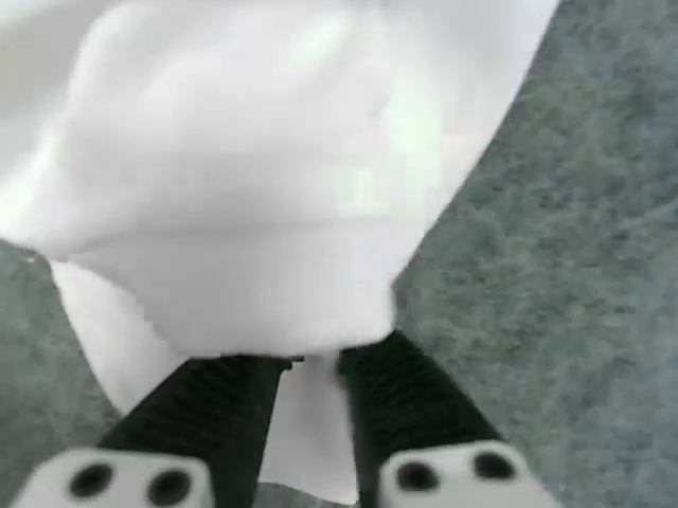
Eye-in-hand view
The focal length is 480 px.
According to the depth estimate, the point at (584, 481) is 149 mm from the camera.
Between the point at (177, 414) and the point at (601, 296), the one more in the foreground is the point at (177, 414).
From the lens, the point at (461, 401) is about 92 mm away.
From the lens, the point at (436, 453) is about 78 mm away.
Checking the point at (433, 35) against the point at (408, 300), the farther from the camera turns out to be the point at (408, 300).
